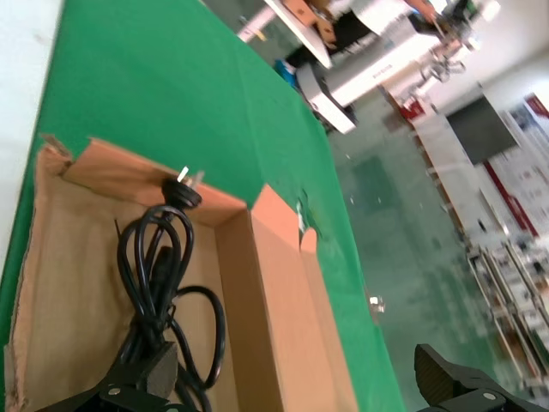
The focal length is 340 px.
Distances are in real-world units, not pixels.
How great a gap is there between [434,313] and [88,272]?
4.114 m

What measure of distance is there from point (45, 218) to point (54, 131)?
9.4 cm

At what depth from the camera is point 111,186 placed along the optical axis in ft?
0.941

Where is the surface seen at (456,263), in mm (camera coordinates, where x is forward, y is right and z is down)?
(5595, 3024, 919)

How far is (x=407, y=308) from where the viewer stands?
10.436ft

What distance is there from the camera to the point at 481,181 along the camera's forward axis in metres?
6.306

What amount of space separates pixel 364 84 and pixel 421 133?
16.263 feet

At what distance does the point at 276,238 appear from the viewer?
17.20 inches

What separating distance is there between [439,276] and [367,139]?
6.971ft

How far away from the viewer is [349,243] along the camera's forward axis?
0.691 meters

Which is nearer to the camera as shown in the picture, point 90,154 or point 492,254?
point 90,154

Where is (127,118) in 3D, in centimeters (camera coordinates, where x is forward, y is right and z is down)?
(35.9, -16.0, -9.7)

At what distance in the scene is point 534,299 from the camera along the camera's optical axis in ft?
17.189

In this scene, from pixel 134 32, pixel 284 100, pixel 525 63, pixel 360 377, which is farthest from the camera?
pixel 525 63

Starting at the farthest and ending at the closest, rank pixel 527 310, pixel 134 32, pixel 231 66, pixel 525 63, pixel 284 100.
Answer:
pixel 525 63 → pixel 527 310 → pixel 284 100 → pixel 231 66 → pixel 134 32

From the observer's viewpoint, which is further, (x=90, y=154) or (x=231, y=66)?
(x=231, y=66)

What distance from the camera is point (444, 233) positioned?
5822 millimetres

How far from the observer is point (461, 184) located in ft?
21.227

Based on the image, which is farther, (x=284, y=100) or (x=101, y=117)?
(x=284, y=100)

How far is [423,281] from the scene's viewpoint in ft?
12.935

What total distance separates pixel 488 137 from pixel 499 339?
3.644 m

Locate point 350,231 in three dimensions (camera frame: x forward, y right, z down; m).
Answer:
(0.722, 0.159, 0.049)

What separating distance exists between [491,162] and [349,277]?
6980 millimetres
